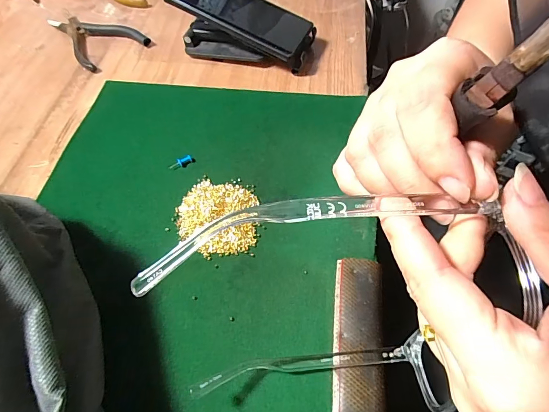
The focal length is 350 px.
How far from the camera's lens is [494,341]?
0.105 meters

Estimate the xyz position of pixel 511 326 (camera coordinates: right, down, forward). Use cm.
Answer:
(7.3, 3.7, 10.7)

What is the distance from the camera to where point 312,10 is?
489mm

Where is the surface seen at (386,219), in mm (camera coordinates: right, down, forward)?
(43, 5, 135)

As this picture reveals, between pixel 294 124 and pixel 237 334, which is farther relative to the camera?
pixel 294 124

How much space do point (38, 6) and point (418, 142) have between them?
0.620 m

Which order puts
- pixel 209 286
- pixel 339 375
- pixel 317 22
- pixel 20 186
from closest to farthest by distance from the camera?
pixel 339 375 → pixel 209 286 → pixel 20 186 → pixel 317 22

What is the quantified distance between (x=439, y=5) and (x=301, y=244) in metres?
1.209

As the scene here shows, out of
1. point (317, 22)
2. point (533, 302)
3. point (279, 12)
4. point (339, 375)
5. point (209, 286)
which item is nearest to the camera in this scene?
point (533, 302)

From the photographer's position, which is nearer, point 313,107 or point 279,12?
point 313,107

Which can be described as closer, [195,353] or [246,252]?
[195,353]

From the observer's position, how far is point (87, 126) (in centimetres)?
38.2

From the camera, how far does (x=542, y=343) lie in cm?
10.2

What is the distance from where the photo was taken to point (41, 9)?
1.655 ft

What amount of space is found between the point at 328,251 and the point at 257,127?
15.6 centimetres

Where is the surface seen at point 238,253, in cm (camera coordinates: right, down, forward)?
(-3.0, 4.0, 29.5)

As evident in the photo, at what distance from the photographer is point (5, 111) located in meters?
0.400

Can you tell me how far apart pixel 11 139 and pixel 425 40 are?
1.273 metres

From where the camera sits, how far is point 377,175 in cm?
15.5

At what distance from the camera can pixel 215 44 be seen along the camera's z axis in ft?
1.424

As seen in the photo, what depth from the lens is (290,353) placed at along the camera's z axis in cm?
25.0

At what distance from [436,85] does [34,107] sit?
439 mm

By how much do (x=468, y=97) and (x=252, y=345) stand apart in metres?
0.209
